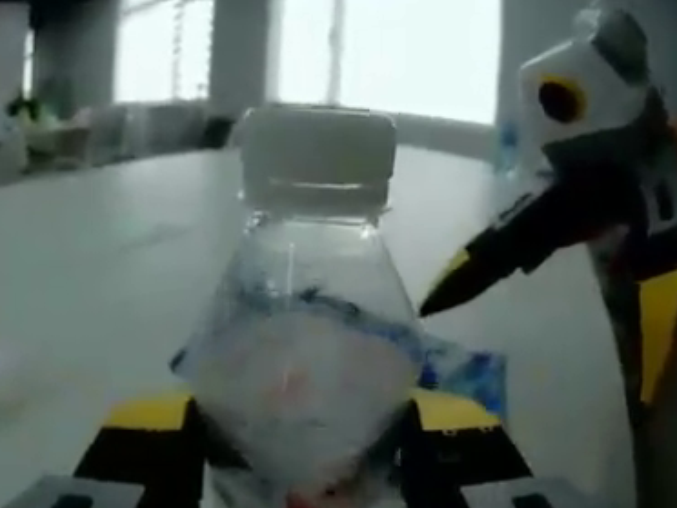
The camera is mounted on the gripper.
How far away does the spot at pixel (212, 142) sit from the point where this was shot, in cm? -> 251.1 cm
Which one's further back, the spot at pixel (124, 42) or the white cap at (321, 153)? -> the spot at pixel (124, 42)
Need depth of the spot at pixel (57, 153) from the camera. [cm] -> 248.9 cm
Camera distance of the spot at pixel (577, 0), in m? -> 1.608 m
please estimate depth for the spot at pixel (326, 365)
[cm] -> 7.8 cm
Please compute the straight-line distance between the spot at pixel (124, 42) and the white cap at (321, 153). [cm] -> 480.0 cm
